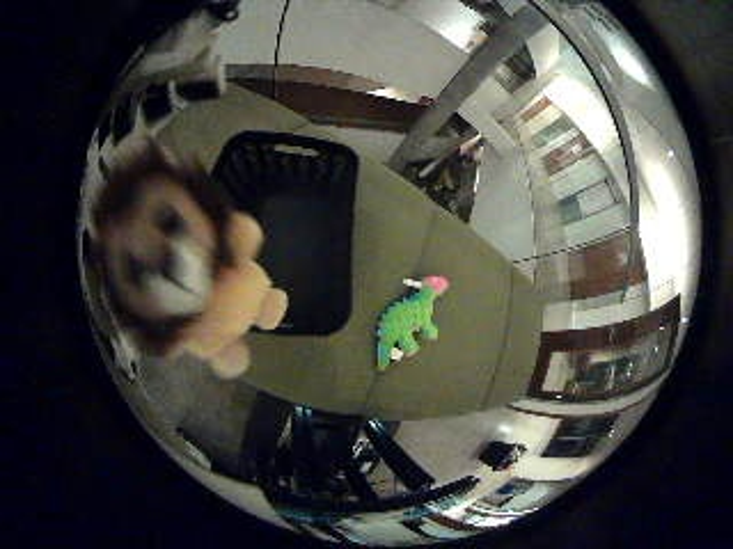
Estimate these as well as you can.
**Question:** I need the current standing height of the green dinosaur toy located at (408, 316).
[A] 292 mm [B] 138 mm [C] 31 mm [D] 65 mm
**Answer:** [D] 65 mm

